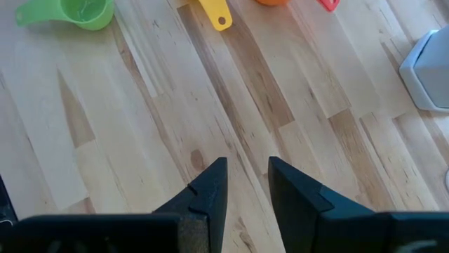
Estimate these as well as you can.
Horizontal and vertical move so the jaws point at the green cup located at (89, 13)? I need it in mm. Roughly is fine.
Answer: 215 millimeters left and 95 millimeters up, then it's aligned.
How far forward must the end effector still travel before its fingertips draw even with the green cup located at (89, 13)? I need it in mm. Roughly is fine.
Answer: Approx. 269 millimeters.
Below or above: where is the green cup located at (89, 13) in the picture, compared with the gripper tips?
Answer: The green cup located at (89, 13) appears above the gripper tips in the picture.
